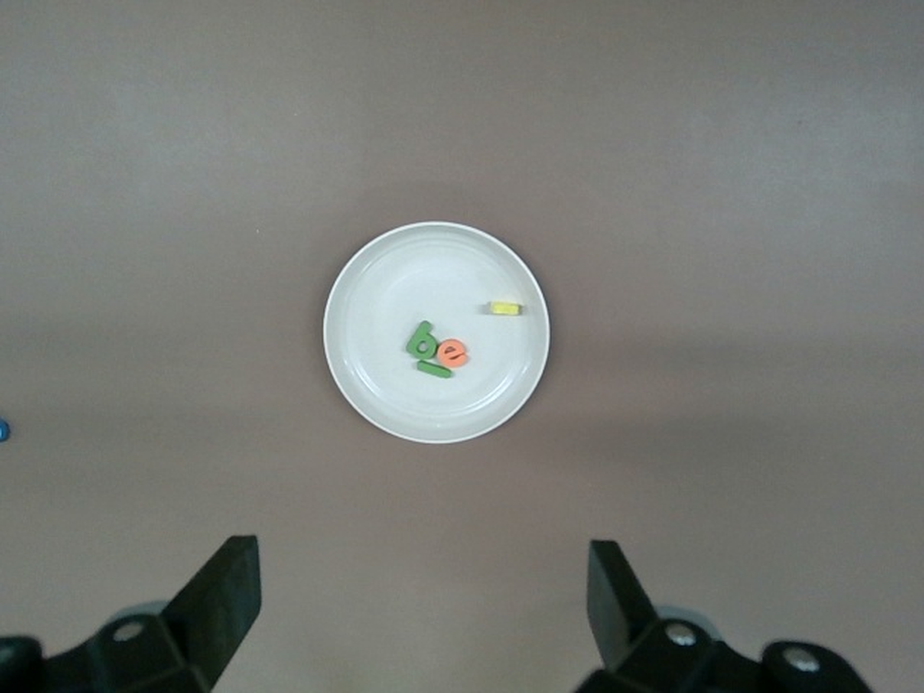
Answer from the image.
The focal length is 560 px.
Q1. What's the remaining forward stroke to the beige plate seen at (386,282)?
(A) 149.2 cm
(B) 71.5 cm
(C) 311.1 cm
(D) 34.3 cm
A1. (D) 34.3 cm

Q2. lateral/vertical alignment correction for the beige plate seen at (386,282)
(A) left by 5.6 cm / down by 8.0 cm
(B) right by 5.6 cm / down by 8.0 cm
(C) right by 5.6 cm / up by 8.0 cm
(D) left by 5.6 cm / up by 8.0 cm
A2. (D) left by 5.6 cm / up by 8.0 cm

